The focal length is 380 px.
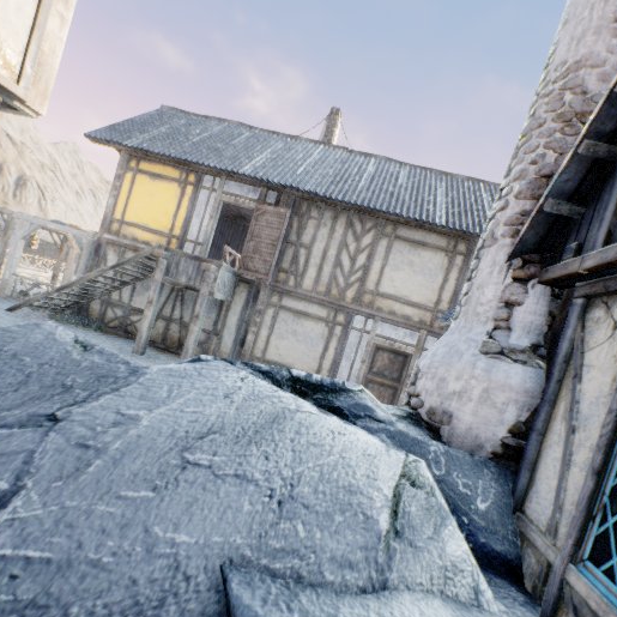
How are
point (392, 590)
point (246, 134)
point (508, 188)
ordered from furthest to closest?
1. point (246, 134)
2. point (508, 188)
3. point (392, 590)

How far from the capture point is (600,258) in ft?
9.20

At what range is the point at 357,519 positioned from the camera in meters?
2.16

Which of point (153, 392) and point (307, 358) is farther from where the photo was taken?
point (307, 358)

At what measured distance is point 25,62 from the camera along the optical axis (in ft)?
18.0

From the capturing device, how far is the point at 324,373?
11596 millimetres

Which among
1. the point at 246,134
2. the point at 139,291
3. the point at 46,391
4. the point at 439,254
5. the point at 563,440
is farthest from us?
the point at 246,134

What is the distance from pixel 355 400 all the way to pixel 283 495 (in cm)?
157

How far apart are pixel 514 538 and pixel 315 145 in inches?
564

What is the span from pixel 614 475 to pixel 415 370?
2094 mm

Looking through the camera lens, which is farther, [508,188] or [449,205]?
[449,205]

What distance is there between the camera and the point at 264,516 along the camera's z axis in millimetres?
1979

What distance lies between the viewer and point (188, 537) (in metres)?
1.78

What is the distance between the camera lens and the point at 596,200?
10.6ft

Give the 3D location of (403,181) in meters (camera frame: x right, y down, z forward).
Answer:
(3.10, -4.17, 13.24)

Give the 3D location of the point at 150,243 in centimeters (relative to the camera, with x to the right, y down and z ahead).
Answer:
(-519, -209, 1246)

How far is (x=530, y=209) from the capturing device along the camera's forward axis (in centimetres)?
388

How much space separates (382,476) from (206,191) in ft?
38.3

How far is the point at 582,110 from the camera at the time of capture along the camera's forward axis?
389 cm

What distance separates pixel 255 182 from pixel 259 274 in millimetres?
2839

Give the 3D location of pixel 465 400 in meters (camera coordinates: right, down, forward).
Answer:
(1.42, 0.85, 3.52)

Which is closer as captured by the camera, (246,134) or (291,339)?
(291,339)

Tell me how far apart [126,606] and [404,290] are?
10.8 meters
